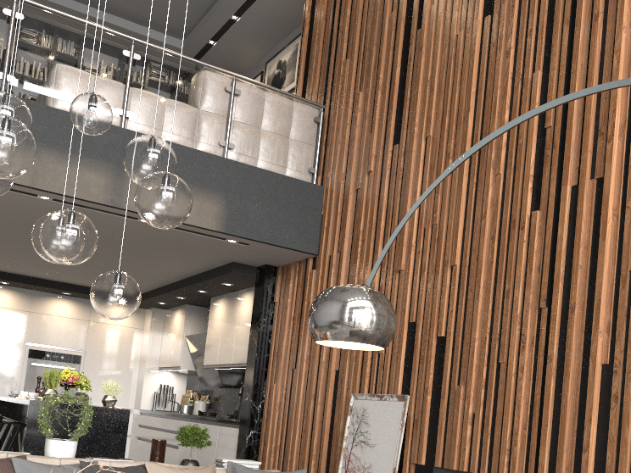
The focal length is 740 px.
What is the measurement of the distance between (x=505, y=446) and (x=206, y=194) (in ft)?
10.5

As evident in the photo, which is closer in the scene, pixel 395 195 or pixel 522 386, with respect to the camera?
pixel 522 386

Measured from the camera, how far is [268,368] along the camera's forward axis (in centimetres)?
689

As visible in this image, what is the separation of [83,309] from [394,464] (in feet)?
21.2

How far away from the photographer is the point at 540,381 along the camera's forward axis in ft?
12.8

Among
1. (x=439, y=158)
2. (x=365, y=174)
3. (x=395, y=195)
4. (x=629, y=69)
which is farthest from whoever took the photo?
(x=365, y=174)

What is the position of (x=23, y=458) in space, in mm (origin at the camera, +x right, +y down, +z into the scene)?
(-1865, 1401, 4646)

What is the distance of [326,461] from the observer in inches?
222

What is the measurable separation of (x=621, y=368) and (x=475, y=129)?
2.01 metres

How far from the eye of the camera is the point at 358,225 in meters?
5.96

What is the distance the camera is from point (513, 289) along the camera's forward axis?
14.0 ft

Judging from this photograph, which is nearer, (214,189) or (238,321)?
(214,189)

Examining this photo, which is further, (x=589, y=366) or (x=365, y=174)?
(x=365, y=174)

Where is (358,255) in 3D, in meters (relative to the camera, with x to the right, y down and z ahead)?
(0.33, 0.15, 5.87)

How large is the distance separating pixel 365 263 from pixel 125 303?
8.41 feet

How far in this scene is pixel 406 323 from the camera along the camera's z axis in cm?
511

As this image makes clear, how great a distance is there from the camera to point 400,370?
16.5 feet

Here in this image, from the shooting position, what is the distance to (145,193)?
10.4 ft

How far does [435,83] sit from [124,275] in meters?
2.82

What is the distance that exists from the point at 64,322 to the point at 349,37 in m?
5.54

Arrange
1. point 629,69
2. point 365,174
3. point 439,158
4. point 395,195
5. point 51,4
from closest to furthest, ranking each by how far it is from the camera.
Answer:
point 629,69 → point 439,158 → point 395,195 → point 365,174 → point 51,4

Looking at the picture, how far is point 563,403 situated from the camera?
12.1 ft

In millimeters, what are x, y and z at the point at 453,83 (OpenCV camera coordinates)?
(943, -1024, 5297)
